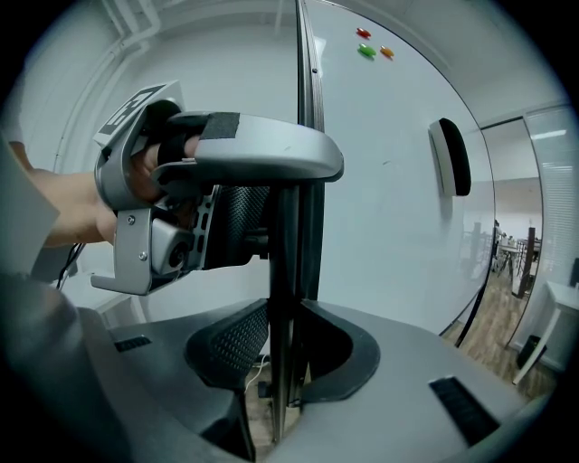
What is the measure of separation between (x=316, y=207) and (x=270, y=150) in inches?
2.32

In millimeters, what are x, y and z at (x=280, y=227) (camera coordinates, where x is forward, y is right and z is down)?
(100, -6, -3)

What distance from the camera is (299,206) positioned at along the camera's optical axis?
0.334 feet

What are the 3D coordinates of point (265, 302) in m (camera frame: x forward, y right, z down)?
(0.098, -0.018, 0.055)

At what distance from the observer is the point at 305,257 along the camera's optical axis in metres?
0.10

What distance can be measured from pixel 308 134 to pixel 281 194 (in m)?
0.05

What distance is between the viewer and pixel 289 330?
0.10 meters

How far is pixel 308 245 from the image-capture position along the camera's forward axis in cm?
10.3

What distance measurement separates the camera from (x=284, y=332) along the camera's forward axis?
0.10 m

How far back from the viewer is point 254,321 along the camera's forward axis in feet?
0.27

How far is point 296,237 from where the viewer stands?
10.1 cm

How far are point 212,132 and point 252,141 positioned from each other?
0.063 ft

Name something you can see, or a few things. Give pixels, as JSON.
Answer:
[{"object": "black eraser", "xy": [450, 157]}]

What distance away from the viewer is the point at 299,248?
103 mm
